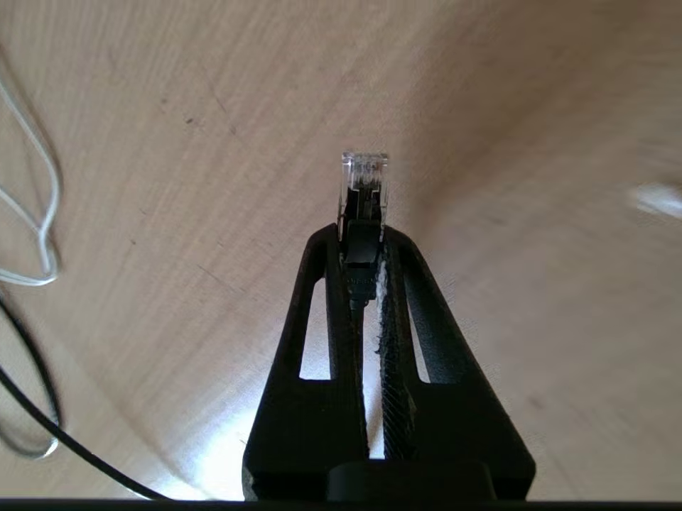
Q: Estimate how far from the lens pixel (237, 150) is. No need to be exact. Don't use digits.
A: Seventeen centimetres.
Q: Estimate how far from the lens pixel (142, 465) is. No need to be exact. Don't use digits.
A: Thirty centimetres.
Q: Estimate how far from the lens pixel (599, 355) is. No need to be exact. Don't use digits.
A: Thirteen centimetres.
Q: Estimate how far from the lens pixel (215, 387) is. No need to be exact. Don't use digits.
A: Twenty-two centimetres.
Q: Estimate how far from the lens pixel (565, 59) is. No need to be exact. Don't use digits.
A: Eleven centimetres.
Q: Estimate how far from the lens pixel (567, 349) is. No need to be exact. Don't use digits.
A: Thirteen centimetres.
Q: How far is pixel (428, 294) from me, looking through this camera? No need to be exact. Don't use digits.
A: Eleven centimetres.
